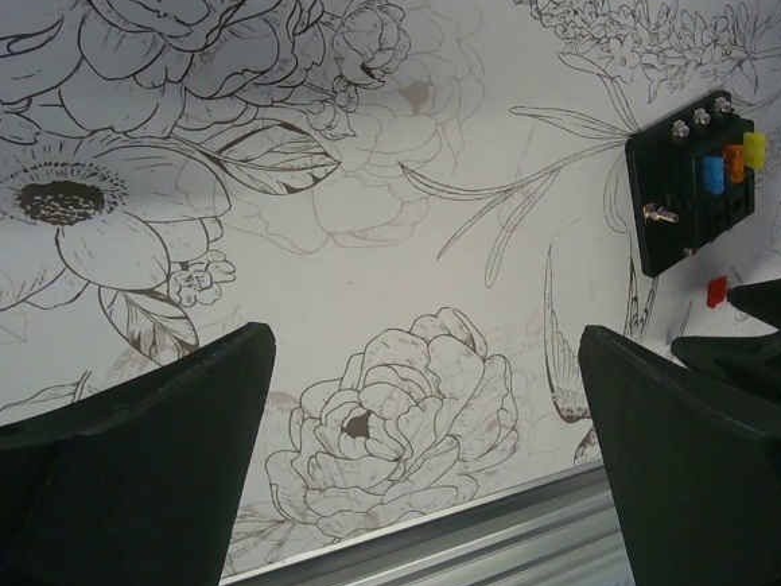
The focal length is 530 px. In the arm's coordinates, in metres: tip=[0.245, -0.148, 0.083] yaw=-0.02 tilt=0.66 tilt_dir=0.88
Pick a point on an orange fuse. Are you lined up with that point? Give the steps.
Orange fuse: pixel (734, 151)
Where the gripper would land if it went straight down: (330, 250)
Error right in the picture ≈ 0.201 m
Error up in the picture ≈ 0.031 m
Picture right, in the arm's axes = (cos(yaw), sin(yaw)) = (cos(-0.02), sin(-0.02)) = (1.000, -0.020)
Picture up, in the arm's axes = (-sin(yaw), cos(yaw)) = (0.020, 1.000)
Move = error right × picture right + error up × picture up = 0.201 × (1.000, -0.020) + 0.031 × (0.020, 1.000) = (0.202, 0.027) m
Goal = tip + move = (0.245, -0.148) + (0.202, 0.027) = (0.447, -0.121) m
Distance to move = √(0.202² + 0.027²) = 0.204 m
Lined up (within 0.02 m)? 0.204 ≥ 0.02, so no
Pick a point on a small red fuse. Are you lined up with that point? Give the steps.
Small red fuse: pixel (717, 293)
Where the gripper would land if it went straight down: (330, 250)
Error right in the picture ≈ 0.253 m
Error up in the picture ≈ -0.068 m
Picture right, in the arm's axes = (cos(yaw), sin(yaw)) = (cos(-0.02), sin(-0.02)) = (1.000, -0.020)
Picture up, in the arm's axes = (-sin(yaw), cos(yaw)) = (0.020, 1.000)
Move = error right × picture right + error up × picture up = 0.253 × (1.000, -0.020) + (-0.068) × (0.020, 1.000) = (0.252, -0.073) m
Goal = tip + move = (0.245, -0.148) + (0.252, -0.073) = (0.497, -0.221) m
Distance to move = √(0.252² + (-0.073)²) = 0.262 m
Lined up (within 0.02 m)? 0.262 ≥ 0.02, so no
